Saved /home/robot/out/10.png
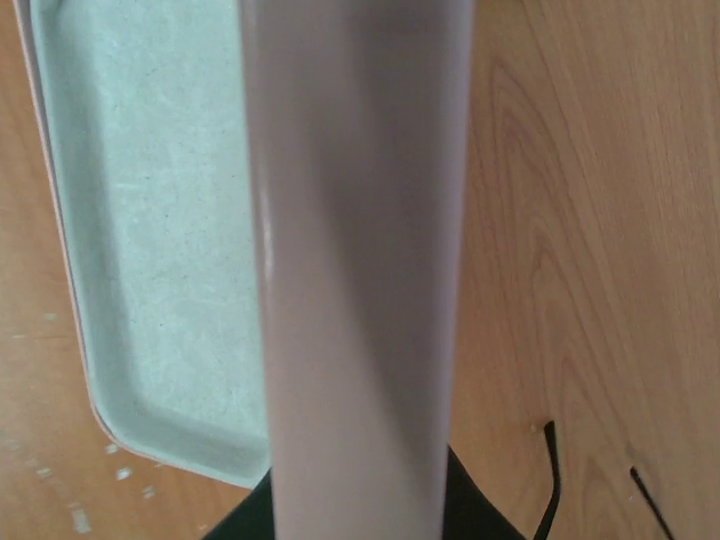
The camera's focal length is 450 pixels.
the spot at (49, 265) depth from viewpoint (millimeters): 169
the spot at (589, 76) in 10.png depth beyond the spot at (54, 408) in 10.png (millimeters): 64
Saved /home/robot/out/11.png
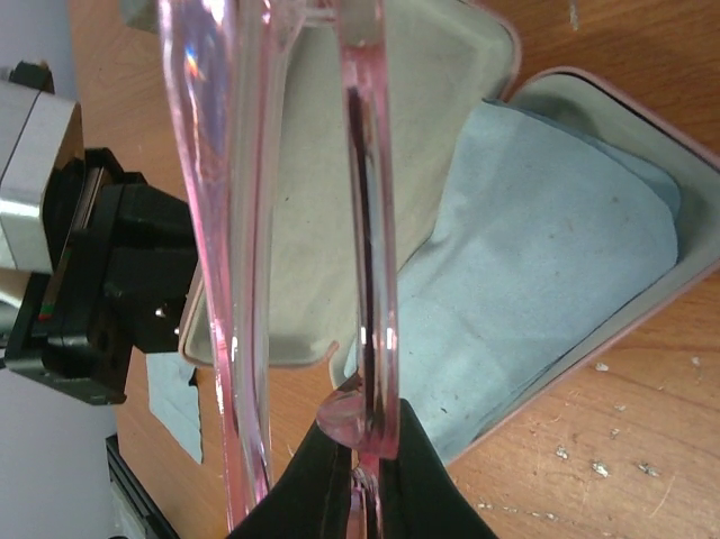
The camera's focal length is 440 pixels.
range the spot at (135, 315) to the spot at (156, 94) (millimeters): 265
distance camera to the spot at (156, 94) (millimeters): 367
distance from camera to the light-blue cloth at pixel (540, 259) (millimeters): 136
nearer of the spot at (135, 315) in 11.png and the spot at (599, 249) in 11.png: spot at (599, 249) in 11.png
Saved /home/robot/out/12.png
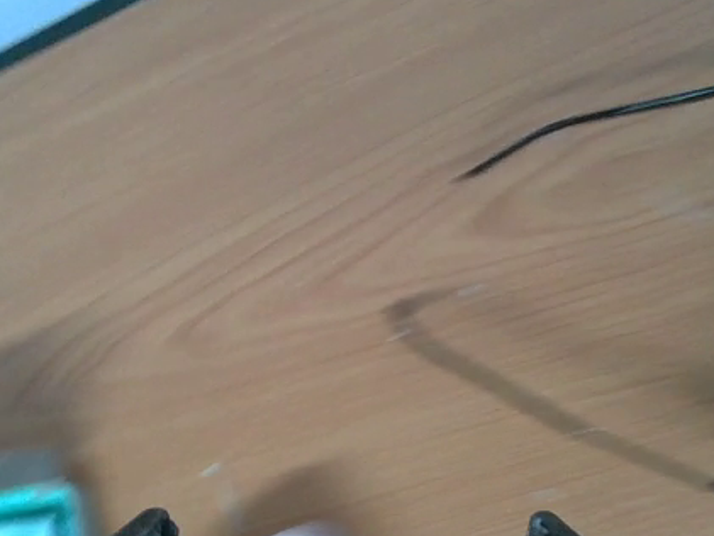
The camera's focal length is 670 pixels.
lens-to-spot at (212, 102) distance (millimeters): 340
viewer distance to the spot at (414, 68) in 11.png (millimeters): 144
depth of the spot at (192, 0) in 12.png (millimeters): 361
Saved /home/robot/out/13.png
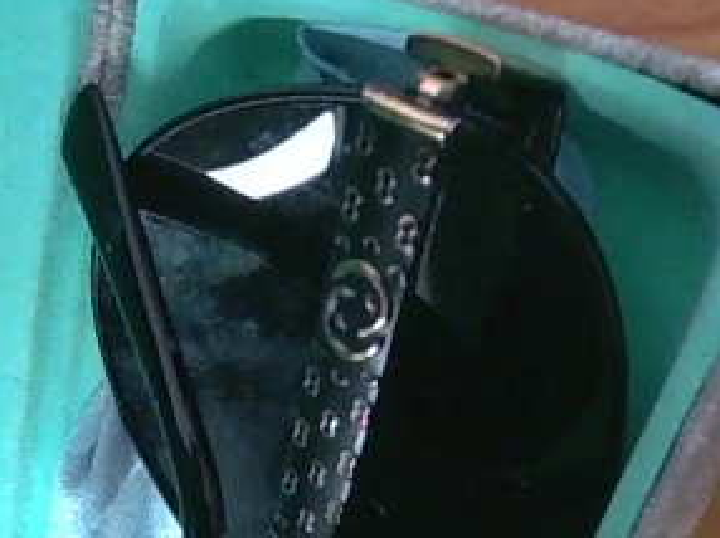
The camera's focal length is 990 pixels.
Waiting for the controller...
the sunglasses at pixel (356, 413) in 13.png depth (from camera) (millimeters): 89
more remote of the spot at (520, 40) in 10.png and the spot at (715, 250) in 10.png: spot at (715, 250) in 10.png
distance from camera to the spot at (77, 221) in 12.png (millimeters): 345
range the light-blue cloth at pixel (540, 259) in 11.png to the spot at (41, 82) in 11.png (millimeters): 161
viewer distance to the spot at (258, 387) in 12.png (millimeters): 291
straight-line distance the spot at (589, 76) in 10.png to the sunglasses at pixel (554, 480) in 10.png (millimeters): 232
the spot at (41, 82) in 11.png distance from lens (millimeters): 131
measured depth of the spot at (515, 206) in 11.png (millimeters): 138
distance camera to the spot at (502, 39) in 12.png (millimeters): 302
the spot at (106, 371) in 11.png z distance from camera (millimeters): 179
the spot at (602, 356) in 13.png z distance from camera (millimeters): 89
